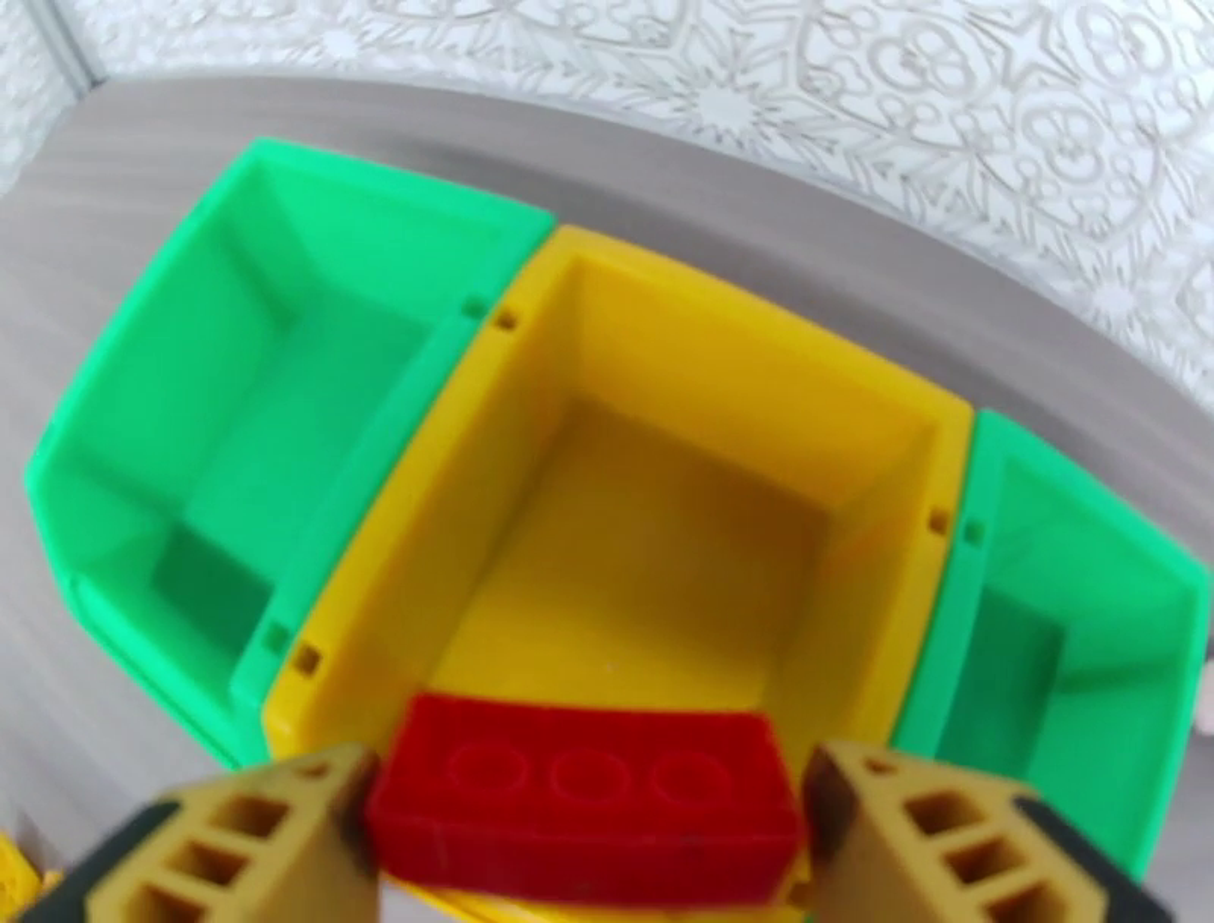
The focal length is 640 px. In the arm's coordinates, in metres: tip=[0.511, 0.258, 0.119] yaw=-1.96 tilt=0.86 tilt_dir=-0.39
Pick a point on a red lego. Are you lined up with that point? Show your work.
Red lego: at (584, 799)
Going straight down, the gripper lands at: (615, 782)
Offset right in the picture ≈ -0.004 m
Offset up in the picture ≈ -0.001 m
Picture right, in the arm's axes = (cos(yaw), sin(yaw)) = (cos(-1.96), sin(-1.96)) = (-0.379, -0.925)
Picture up, in the arm's axes = (-sin(yaw), cos(yaw)) = (0.925, -0.379)
Move = offset right × picture right + offset up × picture up = -0.004 × (-0.379, -0.925) + (-0.001) × (0.925, -0.379) = (0.001, 0.004) m
Goal = tip + move = (0.511, 0.258) + (0.001, 0.004) = (0.512, 0.262) m
Length of the move = √(0.001² + 0.004²) = 0.004 m
Lined up (within 0.02 m)? 0.004 < 0.02, so yes
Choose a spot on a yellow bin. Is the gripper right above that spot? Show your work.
Yellow bin: at (669, 501)
Going straight down, the gripper lands at: (615, 782)
Offset right in the picture ≈ 0.021 m
Offset up in the picture ≈ 0.080 m
Picture right, in the arm's axes = (cos(yaw), sin(yaw)) = (cos(-1.96), sin(-1.96)) = (-0.379, -0.925)
Picture up, in the arm's axes = (-sin(yaw), cos(yaw)) = (0.925, -0.379)
Move = offset right × picture right + offset up × picture up = 0.021 × (-0.379, -0.925) + 0.080 × (0.925, -0.379) = (0.066, -0.050) m
Goal = tip + move = (0.511, 0.258) + (0.066, -0.050) = (0.577, 0.208) m
Length of the move = √(0.066² + (-0.050)²) = 0.083 m
Lined up (within 0.02 m)? 0.083 ≥ 0.02, so no
